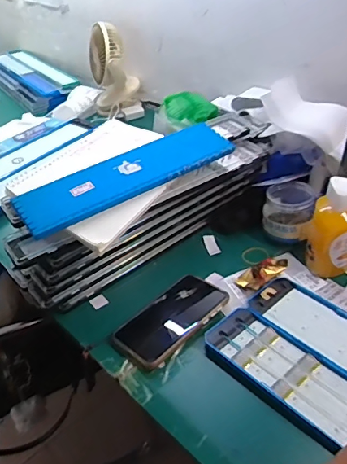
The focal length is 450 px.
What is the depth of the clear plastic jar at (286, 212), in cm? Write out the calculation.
Opposite edges: (290, 181), (290, 244)
Real size: about 10.3 cm
Apparent size = 244 - 181 = 63 px
Distance = focal length * real size / apparent size = 450 * 10.3 / 63 = 73.6 cm
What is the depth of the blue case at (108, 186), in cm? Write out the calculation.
Opposite edges: (21, 220), (224, 137)
Real size: about 32.4 cm
Apparent size = sqrt((224 - 21)^2 + (220 - 137)^2) = 219 px
Distance = focal length * real size / apparent size = 450 * 32.4 / 219 = 66.6 cm
